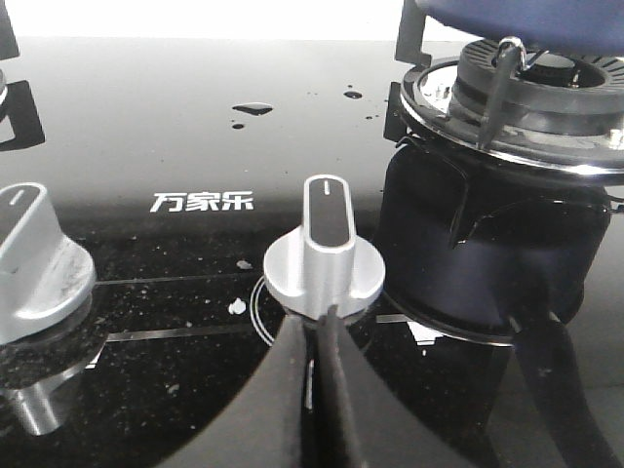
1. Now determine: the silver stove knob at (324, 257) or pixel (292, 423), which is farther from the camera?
The silver stove knob at (324, 257)
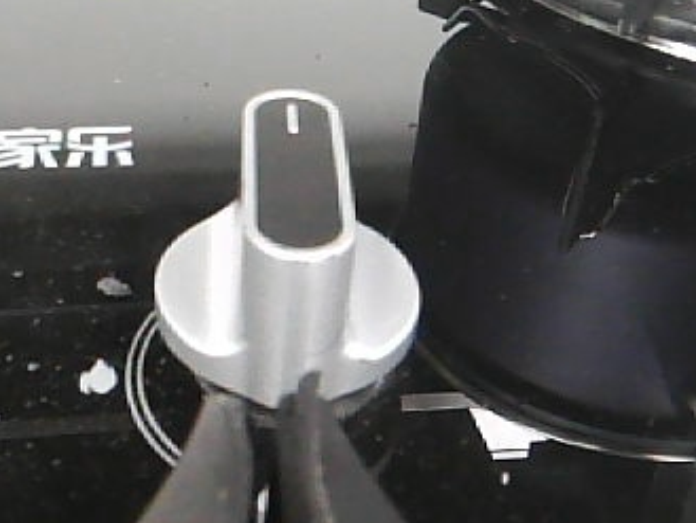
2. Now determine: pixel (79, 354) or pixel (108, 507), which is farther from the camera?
Pixel (79, 354)
